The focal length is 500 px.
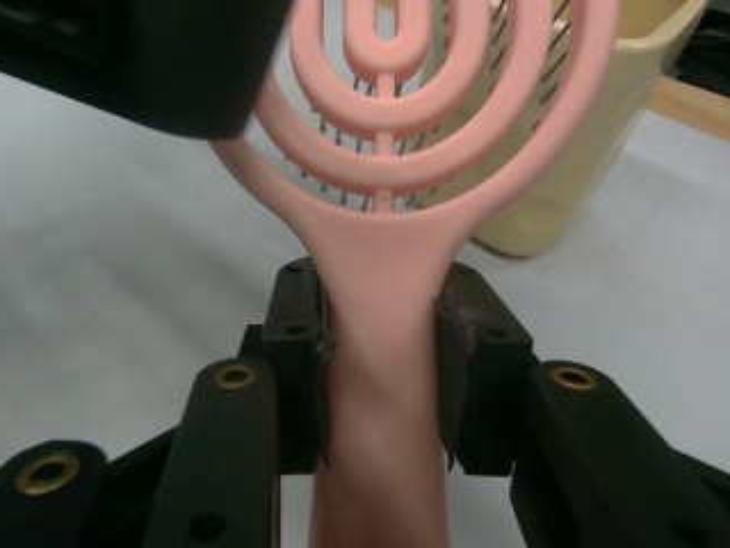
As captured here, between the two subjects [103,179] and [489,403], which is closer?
[489,403]

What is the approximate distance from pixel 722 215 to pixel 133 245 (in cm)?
31.0

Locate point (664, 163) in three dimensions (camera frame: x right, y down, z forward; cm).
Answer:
(17.8, -6.6, 30.8)

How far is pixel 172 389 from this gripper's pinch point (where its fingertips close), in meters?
0.117

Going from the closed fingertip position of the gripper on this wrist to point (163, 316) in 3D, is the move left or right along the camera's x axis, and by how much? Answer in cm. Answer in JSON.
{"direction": "left", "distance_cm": 8.9}

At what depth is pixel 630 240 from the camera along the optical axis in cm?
26.5

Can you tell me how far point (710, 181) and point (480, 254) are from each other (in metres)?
0.158

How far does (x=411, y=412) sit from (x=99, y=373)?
0.539 feet

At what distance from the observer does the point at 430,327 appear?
0.080 m

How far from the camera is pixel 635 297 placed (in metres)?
0.241

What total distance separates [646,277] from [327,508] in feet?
0.741

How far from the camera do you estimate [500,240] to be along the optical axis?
0.236 meters

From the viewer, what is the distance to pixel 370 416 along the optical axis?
7.7 cm

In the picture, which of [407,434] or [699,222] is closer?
[407,434]

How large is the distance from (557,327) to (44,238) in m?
0.247

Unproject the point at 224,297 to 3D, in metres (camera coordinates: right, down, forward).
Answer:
(-0.064, 0.011, 0.221)

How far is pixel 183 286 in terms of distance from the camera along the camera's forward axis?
0.731ft

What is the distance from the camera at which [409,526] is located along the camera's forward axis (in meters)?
0.077

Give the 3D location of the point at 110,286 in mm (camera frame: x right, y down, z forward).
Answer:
(-117, 6, 219)

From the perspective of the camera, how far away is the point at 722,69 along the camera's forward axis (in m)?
1.640

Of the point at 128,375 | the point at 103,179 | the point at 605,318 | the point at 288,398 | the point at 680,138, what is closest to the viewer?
the point at 288,398

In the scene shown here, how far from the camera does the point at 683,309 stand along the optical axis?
24.0 centimetres

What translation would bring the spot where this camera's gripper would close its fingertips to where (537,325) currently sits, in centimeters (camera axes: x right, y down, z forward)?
(7.6, 1.6, 11.4)

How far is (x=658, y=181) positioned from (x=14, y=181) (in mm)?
362

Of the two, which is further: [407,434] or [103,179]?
[103,179]

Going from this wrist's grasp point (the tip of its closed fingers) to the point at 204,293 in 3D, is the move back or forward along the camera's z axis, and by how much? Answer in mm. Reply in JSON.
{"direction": "forward", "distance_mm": 109}

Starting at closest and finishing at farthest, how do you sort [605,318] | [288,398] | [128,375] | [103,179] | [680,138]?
1. [288,398]
2. [128,375]
3. [605,318]
4. [103,179]
5. [680,138]
